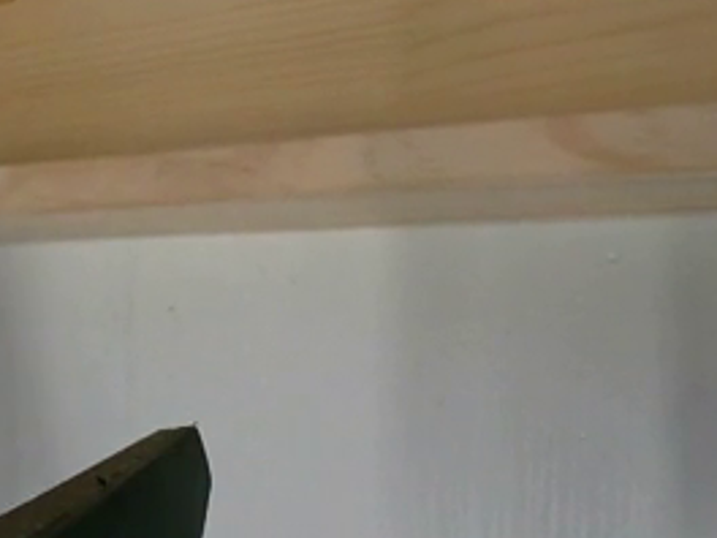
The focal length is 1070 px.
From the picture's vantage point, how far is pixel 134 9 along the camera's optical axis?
1.393ft

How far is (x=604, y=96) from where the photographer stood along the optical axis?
0.314 metres

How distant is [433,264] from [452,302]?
0.014 m

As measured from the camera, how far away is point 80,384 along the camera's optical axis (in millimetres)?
418

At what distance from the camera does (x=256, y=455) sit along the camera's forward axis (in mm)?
373

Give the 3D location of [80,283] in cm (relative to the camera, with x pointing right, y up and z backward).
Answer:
(-10.3, -0.7, -42.5)

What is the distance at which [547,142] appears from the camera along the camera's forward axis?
0.275 meters

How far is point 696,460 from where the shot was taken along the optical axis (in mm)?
290

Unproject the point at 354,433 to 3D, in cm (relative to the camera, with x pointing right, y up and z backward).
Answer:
(-0.1, -5.4, -35.5)

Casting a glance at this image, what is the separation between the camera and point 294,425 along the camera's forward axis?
36.7 centimetres

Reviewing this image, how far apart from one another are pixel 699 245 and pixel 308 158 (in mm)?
111

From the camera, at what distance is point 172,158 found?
0.329 metres

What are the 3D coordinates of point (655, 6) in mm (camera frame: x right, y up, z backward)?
(85, 74, -314)

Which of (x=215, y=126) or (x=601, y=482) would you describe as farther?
(x=215, y=126)

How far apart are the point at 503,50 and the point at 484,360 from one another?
94 mm

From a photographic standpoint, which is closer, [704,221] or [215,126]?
[704,221]

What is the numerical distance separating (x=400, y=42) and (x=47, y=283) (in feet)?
0.561

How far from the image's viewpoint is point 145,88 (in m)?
0.416

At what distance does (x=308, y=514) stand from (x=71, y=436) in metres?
0.108

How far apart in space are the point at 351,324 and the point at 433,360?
0.032 metres
